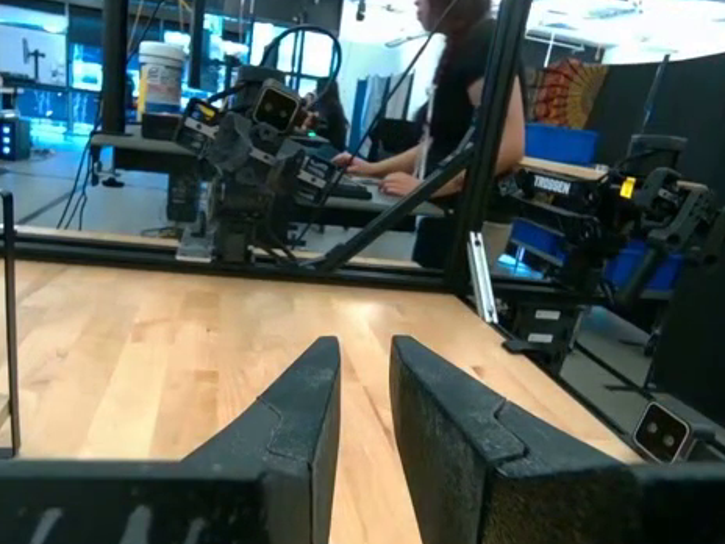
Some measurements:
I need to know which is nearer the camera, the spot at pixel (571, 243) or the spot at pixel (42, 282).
spot at pixel (42, 282)
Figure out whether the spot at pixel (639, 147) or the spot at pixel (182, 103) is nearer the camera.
spot at pixel (639, 147)
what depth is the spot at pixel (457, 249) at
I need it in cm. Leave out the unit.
82.7
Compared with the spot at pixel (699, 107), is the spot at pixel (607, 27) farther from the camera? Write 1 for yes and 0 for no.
1
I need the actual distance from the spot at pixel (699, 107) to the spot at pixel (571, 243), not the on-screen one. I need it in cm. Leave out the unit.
240.9
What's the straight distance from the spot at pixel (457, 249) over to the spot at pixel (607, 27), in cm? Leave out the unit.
402.1
